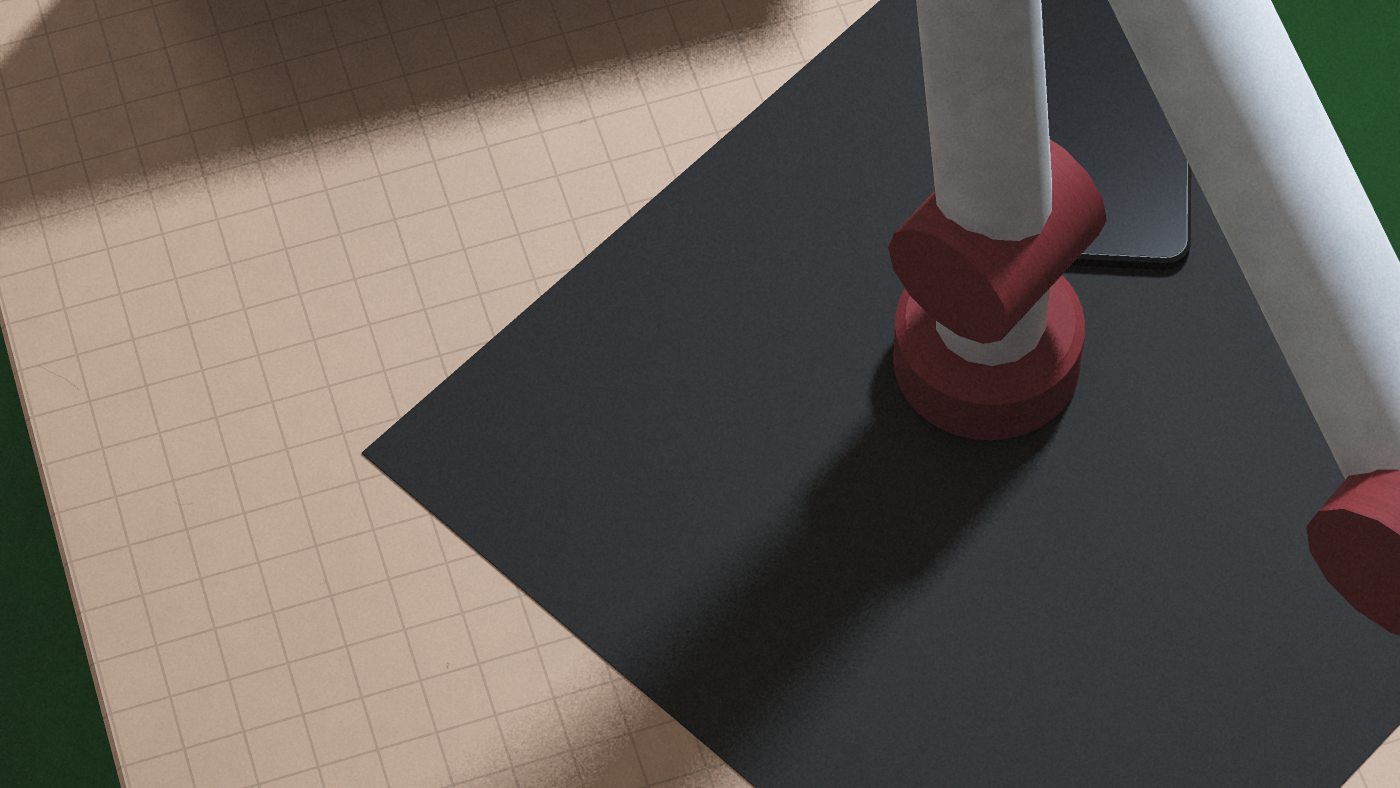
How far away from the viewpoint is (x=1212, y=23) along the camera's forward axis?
1.137 metres

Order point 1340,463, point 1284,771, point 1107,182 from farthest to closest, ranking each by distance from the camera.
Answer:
point 1107,182
point 1284,771
point 1340,463

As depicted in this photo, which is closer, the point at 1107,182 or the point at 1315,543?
the point at 1315,543

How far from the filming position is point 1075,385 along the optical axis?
1506 mm

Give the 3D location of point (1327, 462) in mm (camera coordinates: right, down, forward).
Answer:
(249, 27, 1493)

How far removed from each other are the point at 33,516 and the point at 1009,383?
3.780ft

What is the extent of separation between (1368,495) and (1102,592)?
32.5 cm

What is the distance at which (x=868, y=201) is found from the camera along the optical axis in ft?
5.128

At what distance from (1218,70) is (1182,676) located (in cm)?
37.0

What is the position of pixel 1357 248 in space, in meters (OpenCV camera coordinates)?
(0.200, -0.044, 1.145)

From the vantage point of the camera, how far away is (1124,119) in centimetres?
157.2

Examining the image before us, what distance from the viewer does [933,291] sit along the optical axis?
1438 mm

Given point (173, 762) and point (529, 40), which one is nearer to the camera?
point (173, 762)

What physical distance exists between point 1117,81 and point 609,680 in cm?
34.7

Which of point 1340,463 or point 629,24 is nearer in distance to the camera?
point 1340,463

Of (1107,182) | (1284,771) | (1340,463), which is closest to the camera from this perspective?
(1340,463)

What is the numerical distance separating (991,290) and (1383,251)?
0.898ft

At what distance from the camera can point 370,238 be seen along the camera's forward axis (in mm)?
1560

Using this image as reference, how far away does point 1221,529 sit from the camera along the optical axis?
1.478 metres

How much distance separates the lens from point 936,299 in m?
1.440

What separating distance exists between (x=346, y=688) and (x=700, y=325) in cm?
21.3

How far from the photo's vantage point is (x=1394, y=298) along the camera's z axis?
114.9cm

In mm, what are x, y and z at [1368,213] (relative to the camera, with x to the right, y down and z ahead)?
(205, -55, 1152)
